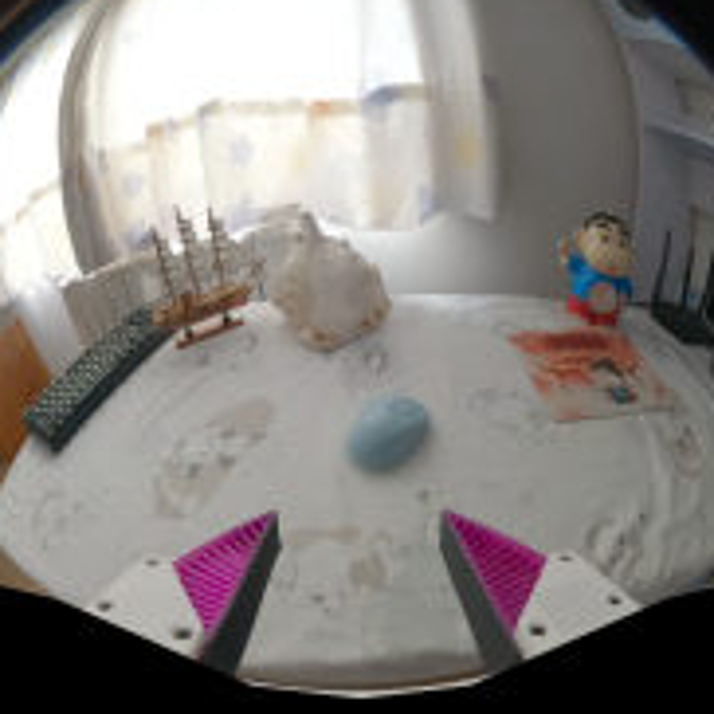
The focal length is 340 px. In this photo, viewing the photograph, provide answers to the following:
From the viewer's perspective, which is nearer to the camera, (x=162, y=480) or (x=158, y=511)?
(x=158, y=511)

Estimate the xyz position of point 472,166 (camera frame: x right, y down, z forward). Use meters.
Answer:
(0.248, -0.421, 0.635)

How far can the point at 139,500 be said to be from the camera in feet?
0.944

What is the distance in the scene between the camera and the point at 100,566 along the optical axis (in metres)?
0.214

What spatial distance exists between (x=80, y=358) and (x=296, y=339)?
0.398 meters

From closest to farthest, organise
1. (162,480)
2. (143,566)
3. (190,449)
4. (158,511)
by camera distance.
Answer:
(143,566)
(158,511)
(162,480)
(190,449)

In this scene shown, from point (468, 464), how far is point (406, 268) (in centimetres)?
62.7

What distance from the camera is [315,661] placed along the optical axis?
0.567ft

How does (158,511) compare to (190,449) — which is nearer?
(158,511)

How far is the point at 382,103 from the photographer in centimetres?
52.3

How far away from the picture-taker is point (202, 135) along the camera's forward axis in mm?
576

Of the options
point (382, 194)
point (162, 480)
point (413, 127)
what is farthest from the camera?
point (382, 194)

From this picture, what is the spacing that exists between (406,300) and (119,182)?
823mm

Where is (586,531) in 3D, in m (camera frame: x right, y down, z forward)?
(0.219, 0.160, 0.238)

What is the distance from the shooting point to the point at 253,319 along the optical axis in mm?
602

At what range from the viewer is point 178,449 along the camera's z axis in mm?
352

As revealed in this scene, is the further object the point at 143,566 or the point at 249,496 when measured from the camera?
the point at 249,496

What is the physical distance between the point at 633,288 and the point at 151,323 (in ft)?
2.994

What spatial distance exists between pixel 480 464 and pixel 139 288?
919 mm

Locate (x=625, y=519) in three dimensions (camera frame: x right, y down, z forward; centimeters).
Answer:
(27.5, 15.8, 23.5)

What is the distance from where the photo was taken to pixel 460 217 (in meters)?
0.761

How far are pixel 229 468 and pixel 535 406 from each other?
0.365 meters

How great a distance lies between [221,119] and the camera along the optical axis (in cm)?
57.2
